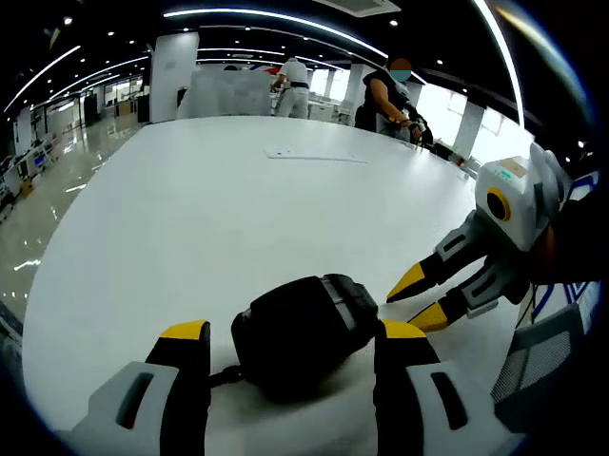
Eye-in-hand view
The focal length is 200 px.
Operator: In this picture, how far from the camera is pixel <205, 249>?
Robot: Roughly 20.7 centimetres from the viewpoint.
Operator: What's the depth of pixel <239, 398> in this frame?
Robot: I'd estimate 10.3 centimetres.
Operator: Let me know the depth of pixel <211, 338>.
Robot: Roughly 13.6 centimetres.
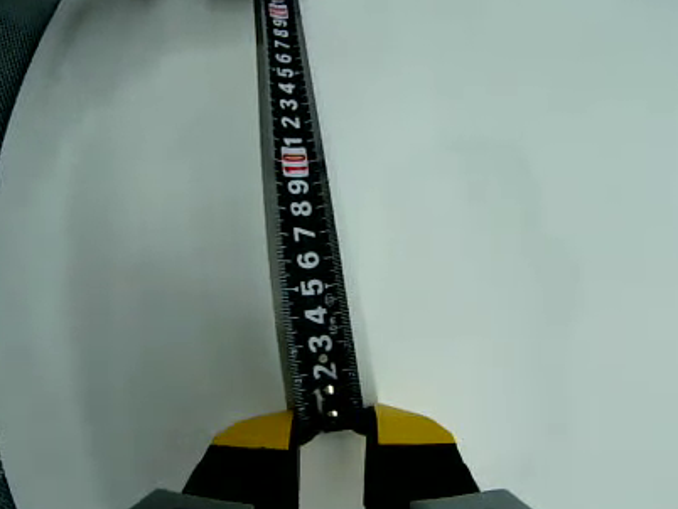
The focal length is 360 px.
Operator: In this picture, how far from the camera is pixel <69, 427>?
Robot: Roughly 12.1 centimetres from the viewpoint.
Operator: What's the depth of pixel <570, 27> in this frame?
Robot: I'd estimate 17.3 centimetres.
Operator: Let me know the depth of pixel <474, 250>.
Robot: Roughly 14.3 centimetres.
